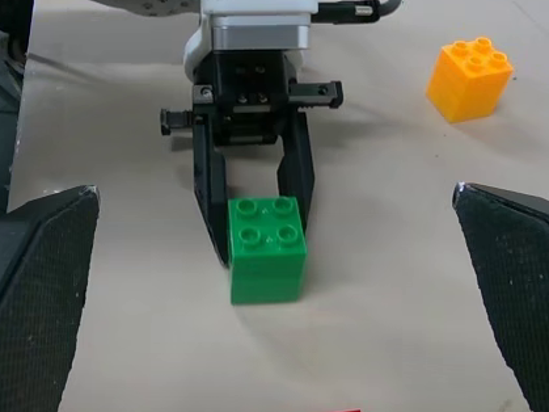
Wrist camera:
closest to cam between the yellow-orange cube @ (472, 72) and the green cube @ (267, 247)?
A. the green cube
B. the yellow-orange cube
A. the green cube
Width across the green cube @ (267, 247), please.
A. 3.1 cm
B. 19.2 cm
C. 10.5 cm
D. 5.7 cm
A. 3.1 cm
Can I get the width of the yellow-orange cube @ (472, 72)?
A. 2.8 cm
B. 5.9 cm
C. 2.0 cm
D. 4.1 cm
D. 4.1 cm
